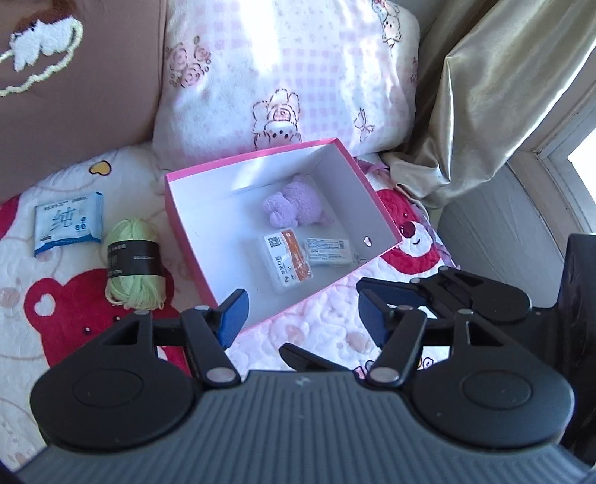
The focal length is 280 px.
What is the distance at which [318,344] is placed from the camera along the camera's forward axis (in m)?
0.38

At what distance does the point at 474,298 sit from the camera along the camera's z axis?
5.92 inches

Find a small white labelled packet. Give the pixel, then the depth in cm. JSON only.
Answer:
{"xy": [328, 251], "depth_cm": 44.3}

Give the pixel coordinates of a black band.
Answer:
(134,260)

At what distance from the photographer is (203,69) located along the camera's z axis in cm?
33.5

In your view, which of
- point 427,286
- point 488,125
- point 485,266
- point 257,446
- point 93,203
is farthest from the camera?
point 485,266

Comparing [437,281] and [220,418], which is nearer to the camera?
[220,418]

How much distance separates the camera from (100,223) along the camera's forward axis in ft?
1.07

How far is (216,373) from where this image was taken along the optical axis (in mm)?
61

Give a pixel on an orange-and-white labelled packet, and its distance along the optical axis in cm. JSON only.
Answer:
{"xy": [288, 262], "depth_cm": 39.5}

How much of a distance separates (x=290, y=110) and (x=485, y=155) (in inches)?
19.81

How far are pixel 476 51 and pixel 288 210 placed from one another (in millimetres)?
556

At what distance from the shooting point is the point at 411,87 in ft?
1.97

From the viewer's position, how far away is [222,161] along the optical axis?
13.39 inches

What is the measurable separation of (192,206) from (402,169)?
1.459 ft

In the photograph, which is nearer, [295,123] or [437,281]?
[437,281]

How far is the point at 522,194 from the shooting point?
0.67 metres

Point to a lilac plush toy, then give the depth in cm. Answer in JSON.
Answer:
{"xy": [294, 203], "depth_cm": 43.7}

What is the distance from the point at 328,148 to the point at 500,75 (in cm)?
48.0

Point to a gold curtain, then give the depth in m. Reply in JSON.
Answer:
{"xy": [495, 93], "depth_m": 0.481}

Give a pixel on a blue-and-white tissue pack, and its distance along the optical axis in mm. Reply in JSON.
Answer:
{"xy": [69, 221], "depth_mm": 290}

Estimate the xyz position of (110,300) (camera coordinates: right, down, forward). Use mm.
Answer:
(-230, 87, 273)

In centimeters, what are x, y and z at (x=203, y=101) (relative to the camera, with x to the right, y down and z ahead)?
(-14.1, -18.6, 36.3)
